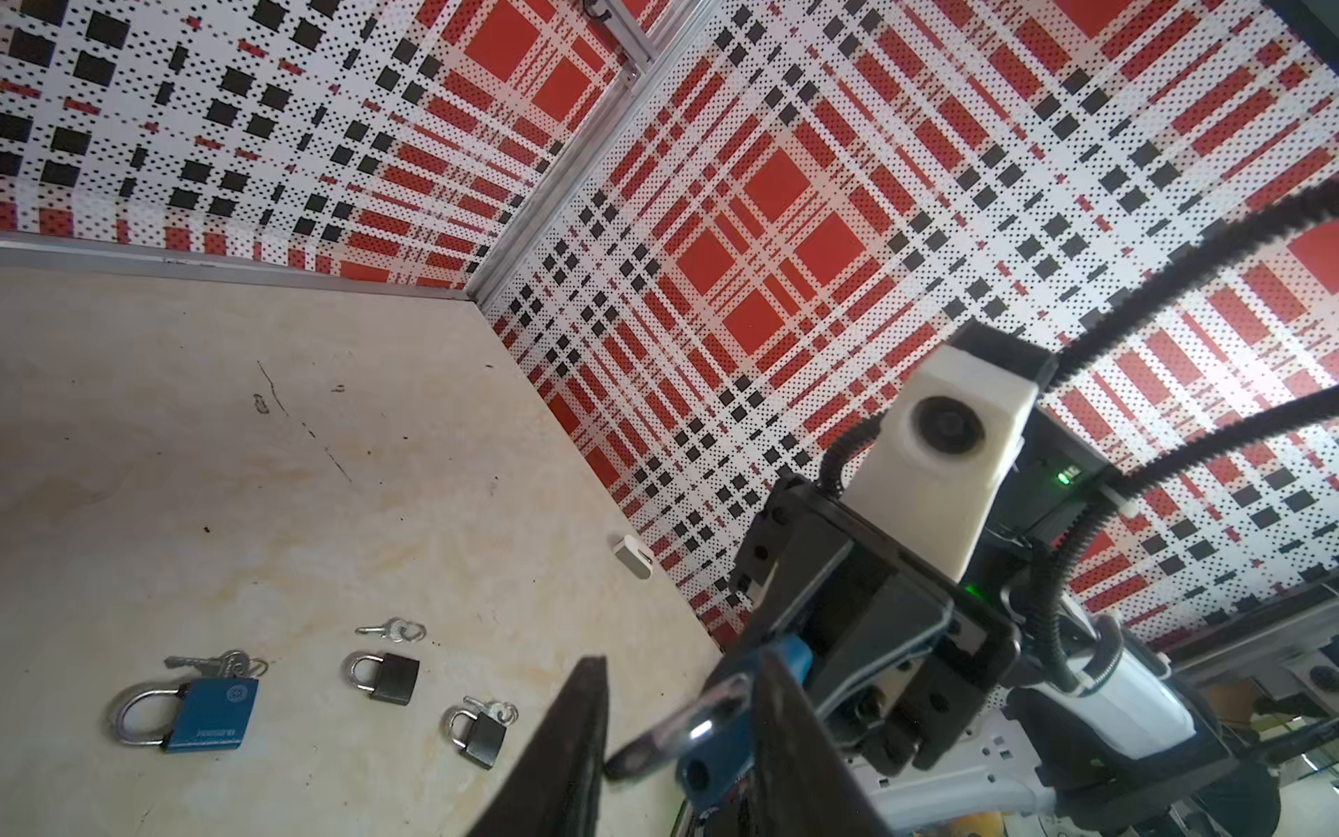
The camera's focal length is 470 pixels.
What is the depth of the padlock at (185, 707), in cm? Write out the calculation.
True size ≈ 3.9 cm
Edge pixels: (184, 684), (188, 750)
Size in pixels = sqrt((188 - 184)^2 + (750 - 684)^2) = 66 px
Depth = focal length * true size / size in pixels = 470 * 3.9 / 66 = 27.8 cm
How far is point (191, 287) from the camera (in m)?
0.46
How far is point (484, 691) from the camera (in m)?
0.43
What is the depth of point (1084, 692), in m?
0.31
